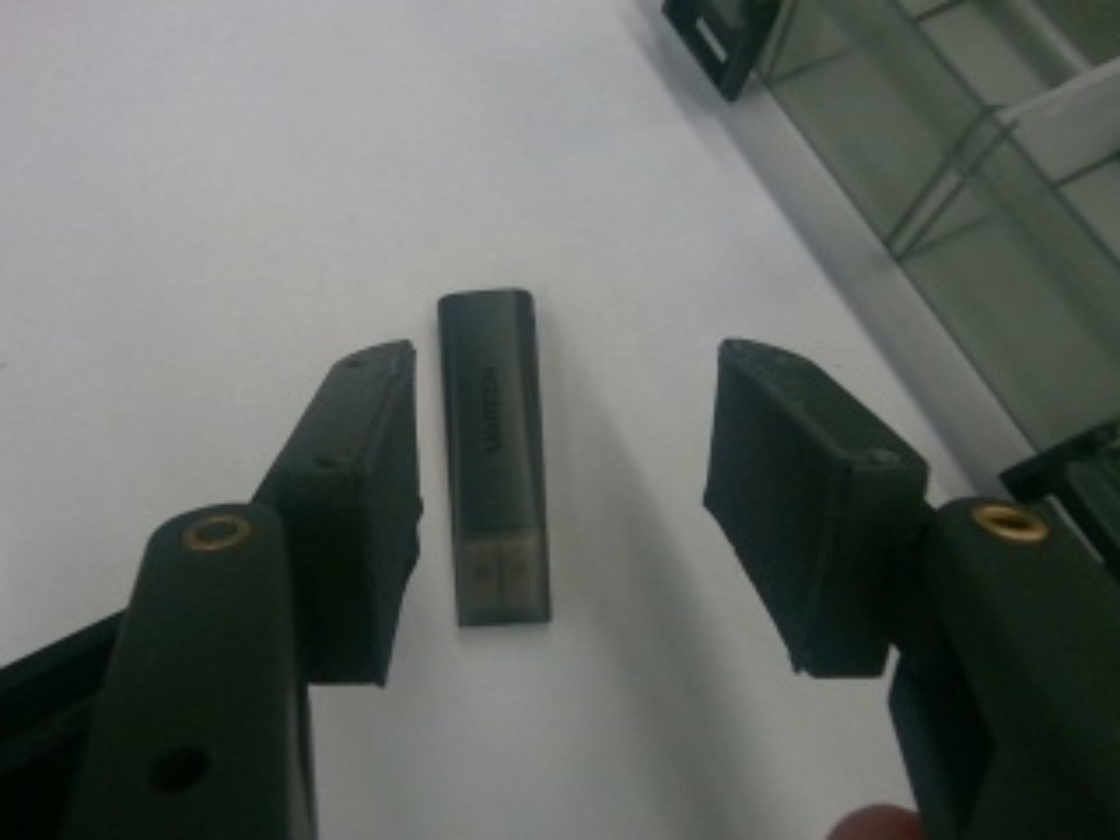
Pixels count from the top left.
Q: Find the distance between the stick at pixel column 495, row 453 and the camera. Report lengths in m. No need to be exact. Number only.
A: 0.13
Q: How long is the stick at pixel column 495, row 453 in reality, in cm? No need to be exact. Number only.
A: 6
